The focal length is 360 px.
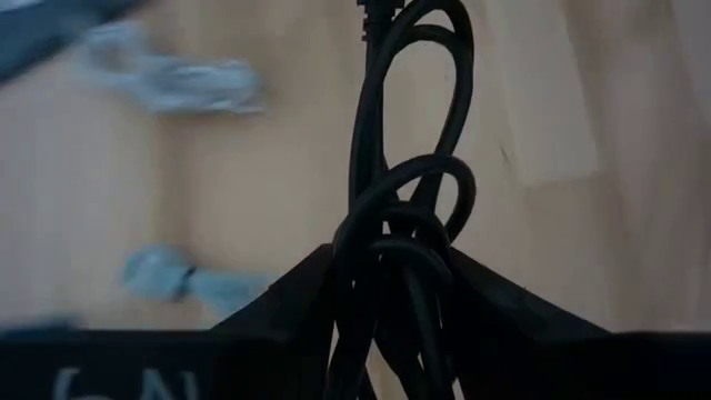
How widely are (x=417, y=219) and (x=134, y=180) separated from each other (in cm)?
22.8

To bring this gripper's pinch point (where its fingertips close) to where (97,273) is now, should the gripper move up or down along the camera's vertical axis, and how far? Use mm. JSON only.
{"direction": "down", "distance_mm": 28}

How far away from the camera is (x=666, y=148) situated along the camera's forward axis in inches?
6.91

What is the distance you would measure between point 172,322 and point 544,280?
0.705ft

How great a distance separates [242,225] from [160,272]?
0.200ft

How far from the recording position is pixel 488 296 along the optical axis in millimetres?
73

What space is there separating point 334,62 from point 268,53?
0.154ft

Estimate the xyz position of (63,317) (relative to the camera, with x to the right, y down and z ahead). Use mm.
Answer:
(-197, 76, 238)

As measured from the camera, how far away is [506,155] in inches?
7.58

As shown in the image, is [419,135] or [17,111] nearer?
[419,135]

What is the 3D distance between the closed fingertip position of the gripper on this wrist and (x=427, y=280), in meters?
0.027

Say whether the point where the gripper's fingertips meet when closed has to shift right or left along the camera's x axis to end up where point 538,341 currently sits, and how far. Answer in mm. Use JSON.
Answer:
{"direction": "right", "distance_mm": 19}

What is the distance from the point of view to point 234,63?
0.769ft

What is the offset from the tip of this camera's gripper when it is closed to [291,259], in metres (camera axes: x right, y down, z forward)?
(-0.049, 0.014, 0.100)

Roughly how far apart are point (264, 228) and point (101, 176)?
13.3 cm

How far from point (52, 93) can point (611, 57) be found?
378 millimetres

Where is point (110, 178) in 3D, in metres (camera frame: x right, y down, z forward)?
(-0.173, -0.017, 0.248)

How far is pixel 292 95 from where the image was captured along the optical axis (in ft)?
0.742

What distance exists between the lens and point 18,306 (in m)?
0.248

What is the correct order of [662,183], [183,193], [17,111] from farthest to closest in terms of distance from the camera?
[17,111]
[183,193]
[662,183]

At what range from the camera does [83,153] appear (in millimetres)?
257

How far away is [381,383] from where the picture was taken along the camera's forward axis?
18.8 cm

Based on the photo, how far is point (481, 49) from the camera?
0.203m

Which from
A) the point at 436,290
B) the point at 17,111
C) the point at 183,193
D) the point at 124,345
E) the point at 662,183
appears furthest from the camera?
the point at 17,111

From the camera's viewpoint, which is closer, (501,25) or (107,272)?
(501,25)

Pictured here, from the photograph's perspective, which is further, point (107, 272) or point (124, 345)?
point (107, 272)

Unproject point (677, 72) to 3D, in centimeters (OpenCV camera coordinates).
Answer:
(16.0, -6.6, 17.9)
